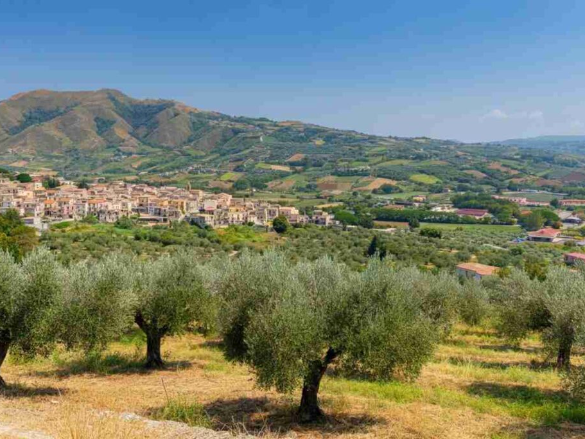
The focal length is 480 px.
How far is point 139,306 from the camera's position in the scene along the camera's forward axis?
1696 centimetres

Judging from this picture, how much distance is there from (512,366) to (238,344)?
12064 mm

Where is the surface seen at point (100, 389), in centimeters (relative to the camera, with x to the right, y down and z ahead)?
(-597, 527, 1484)

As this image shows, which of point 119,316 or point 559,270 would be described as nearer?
point 119,316

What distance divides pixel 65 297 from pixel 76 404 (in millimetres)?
4818

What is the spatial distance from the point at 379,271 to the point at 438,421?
399cm

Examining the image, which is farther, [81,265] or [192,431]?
[81,265]

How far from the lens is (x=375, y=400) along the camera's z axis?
13.7m

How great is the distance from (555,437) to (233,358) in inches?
330

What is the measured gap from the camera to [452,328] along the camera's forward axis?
2697 centimetres

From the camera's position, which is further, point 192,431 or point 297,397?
point 297,397

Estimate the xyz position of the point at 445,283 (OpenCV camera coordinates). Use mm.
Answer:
(8847, 3727, 27924)

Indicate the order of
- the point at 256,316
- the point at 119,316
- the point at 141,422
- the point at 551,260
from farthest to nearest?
the point at 551,260
the point at 119,316
the point at 256,316
the point at 141,422

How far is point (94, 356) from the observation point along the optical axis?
1766cm

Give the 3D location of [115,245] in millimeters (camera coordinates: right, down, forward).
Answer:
(-19506, 2852, 52728)

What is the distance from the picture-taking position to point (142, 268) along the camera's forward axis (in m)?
18.6

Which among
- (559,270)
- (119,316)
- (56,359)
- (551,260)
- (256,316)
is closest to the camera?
(256,316)

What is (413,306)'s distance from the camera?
1308 cm

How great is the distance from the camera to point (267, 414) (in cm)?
1283

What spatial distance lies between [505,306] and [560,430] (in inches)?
423

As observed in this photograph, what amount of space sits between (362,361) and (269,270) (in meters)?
5.03

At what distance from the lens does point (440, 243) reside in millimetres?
73513

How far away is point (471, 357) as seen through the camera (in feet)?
71.3
